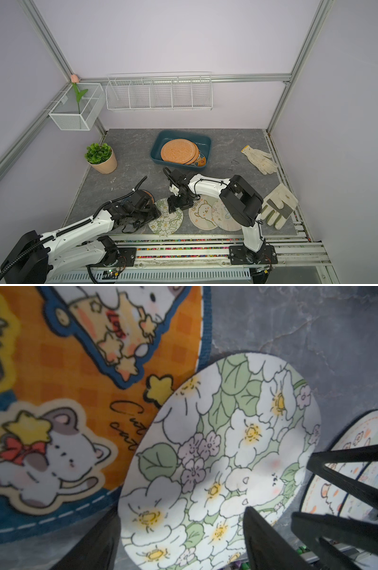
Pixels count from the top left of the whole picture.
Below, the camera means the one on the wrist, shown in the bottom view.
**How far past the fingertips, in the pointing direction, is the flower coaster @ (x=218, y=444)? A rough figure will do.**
~3 cm

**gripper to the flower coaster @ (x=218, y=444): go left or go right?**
right

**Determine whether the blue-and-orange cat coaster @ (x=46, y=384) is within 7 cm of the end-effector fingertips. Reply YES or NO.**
NO

